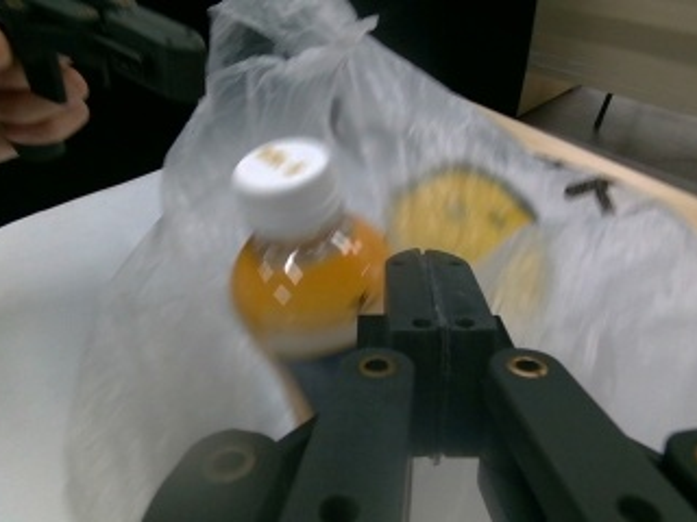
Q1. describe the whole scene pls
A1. The view looks past a closed black gripper at a crumpled clear plastic bag on a light tabletop, with an orange-filled bottle and something round and yellow by it. At the upper left a hand is next to another black device, and small dark pieces lie on the right. The image is somewhat blurry.

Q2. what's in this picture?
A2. A black gripper in front of a translucent plastic bag and a white-capped bottle of orange liquid on a table.

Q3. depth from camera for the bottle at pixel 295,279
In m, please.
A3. 0.146

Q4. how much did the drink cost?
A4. Can't tell the price from the photo.

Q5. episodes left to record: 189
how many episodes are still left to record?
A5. 189 episodes are left.

